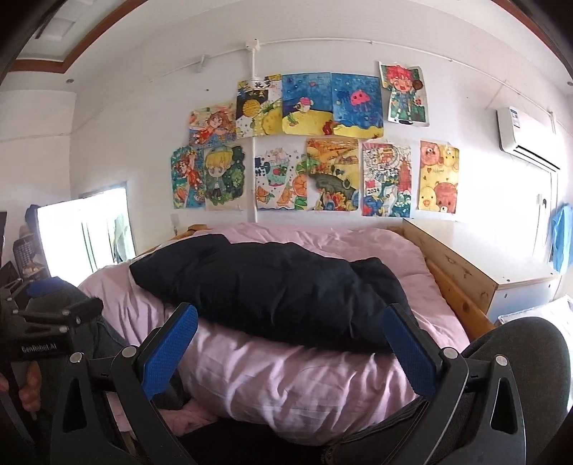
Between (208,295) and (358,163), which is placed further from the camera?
(358,163)

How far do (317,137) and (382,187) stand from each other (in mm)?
404

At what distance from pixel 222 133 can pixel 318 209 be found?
0.656 meters

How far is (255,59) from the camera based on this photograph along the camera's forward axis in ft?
2.970

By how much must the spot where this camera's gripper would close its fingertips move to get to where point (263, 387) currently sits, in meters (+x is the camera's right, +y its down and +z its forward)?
(-0.040, 0.179, 0.141)

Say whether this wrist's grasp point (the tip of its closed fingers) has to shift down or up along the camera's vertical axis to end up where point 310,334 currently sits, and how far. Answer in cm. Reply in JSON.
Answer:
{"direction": "down", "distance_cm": 9.9}

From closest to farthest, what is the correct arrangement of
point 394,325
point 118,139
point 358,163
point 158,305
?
point 394,325, point 158,305, point 358,163, point 118,139

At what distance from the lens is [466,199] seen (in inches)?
36.77

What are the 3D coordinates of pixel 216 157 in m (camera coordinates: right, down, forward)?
(-0.400, -0.444, 1.110)

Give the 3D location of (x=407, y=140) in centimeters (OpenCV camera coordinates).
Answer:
(58.1, -49.4, 92.1)

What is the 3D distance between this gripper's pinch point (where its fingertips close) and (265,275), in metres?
0.214

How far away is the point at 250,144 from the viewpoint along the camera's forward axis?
3.481 feet

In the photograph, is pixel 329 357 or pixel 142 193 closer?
pixel 329 357

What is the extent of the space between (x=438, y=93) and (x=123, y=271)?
1.532 metres

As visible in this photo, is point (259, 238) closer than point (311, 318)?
No

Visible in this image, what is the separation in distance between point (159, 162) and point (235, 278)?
4.084 feet

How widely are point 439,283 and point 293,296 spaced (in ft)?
1.638

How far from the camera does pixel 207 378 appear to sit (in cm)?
28.2

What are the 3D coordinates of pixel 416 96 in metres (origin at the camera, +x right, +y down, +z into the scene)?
(0.651, -0.736, 0.833)

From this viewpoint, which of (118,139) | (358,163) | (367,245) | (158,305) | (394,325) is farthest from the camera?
(118,139)

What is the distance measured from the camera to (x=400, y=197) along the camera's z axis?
1.014 m

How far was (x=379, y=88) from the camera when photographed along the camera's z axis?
864 mm

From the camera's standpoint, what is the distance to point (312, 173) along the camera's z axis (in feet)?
3.463

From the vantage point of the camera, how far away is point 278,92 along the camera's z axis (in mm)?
949

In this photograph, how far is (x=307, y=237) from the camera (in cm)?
95.3

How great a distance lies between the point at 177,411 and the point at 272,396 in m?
0.192

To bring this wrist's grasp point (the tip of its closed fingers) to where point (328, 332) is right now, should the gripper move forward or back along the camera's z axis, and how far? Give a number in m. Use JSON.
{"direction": "forward", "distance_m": 0.157}
